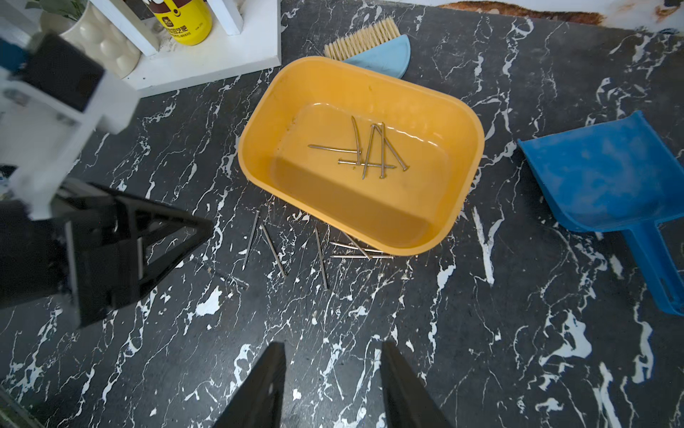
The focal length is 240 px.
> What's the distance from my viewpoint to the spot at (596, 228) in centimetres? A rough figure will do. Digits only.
23
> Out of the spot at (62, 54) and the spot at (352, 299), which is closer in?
spot at (62, 54)
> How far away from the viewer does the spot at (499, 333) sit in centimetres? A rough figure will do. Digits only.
24
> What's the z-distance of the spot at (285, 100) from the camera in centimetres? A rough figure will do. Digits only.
32
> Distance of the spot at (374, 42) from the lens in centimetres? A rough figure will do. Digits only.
36
